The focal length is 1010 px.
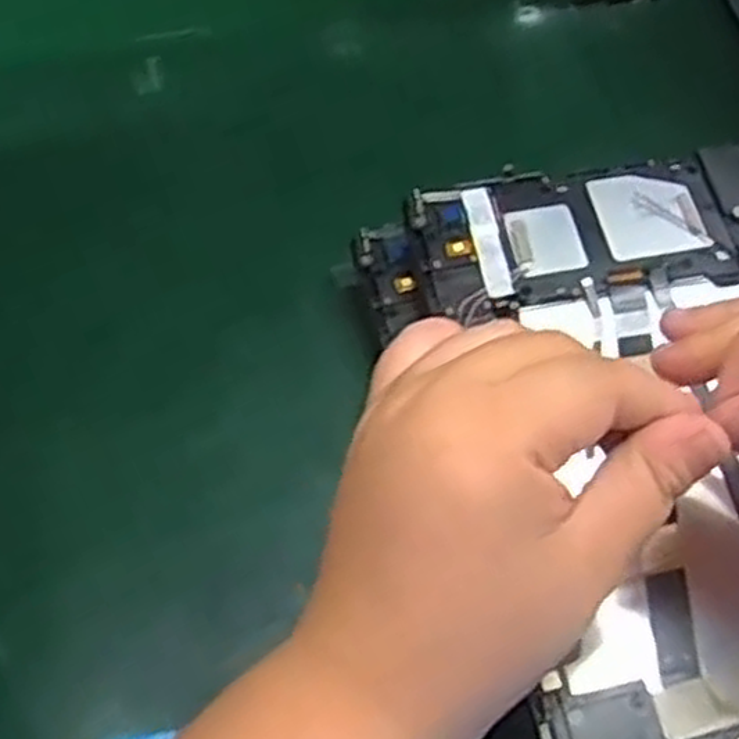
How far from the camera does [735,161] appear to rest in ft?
1.328

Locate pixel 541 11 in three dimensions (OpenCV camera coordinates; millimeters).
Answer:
(91, -189, 510)

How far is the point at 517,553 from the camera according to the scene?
8.90 inches

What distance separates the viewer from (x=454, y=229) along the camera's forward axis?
1.284 ft

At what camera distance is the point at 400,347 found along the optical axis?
0.285 metres

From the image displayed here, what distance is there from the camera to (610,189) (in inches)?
15.87

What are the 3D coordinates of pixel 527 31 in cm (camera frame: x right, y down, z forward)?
(8.3, -17.6, 50.5)

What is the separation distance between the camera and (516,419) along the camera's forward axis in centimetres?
22.7

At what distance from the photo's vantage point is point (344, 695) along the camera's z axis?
243 millimetres

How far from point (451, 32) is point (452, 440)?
316 millimetres

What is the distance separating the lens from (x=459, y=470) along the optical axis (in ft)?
0.736

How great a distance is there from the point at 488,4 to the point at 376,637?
37.8 cm

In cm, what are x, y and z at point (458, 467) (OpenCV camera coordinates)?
(2.0, 2.1, 22.5)

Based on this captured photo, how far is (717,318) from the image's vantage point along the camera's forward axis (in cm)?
28.2

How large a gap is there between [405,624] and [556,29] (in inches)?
14.33

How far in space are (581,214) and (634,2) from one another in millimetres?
198
